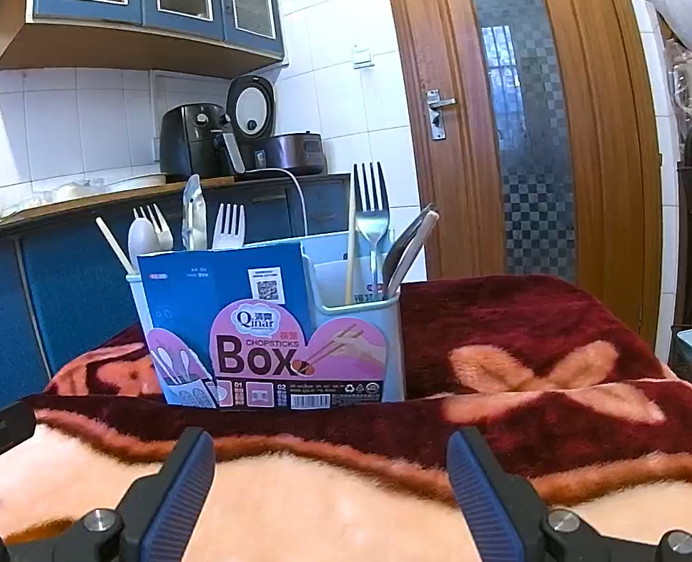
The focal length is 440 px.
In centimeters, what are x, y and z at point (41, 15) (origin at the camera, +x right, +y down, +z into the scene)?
(-74.5, -69.5, 75.1)

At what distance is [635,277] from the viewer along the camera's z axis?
1255 mm

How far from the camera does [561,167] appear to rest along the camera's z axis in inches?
51.44

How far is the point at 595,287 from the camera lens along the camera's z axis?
1.331 metres

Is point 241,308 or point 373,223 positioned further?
point 373,223

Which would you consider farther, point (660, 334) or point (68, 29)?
point (660, 334)

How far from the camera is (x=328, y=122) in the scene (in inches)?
65.53

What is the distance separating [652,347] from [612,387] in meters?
1.371

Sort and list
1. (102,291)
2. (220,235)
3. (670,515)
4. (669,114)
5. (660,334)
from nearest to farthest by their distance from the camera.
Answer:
1. (670,515)
2. (220,235)
3. (102,291)
4. (669,114)
5. (660,334)

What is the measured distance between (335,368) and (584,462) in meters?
0.162

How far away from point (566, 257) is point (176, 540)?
151.7 centimetres

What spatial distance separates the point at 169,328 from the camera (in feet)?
0.941

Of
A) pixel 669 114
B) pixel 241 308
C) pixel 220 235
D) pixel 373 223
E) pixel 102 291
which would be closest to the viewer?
pixel 241 308

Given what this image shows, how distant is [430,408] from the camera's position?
26.1cm

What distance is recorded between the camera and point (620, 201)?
1.231m

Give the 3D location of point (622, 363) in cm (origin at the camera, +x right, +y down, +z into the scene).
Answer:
(21.8, 6.0, 29.2)

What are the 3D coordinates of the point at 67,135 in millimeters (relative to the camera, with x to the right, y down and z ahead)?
(-878, -489, 1145)

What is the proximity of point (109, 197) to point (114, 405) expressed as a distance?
624 mm

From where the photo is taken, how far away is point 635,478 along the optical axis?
16.1 cm

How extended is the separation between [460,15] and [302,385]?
150.3 centimetres

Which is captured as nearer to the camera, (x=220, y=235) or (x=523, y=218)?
(x=220, y=235)

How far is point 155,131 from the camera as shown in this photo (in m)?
1.459

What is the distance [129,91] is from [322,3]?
0.831 m
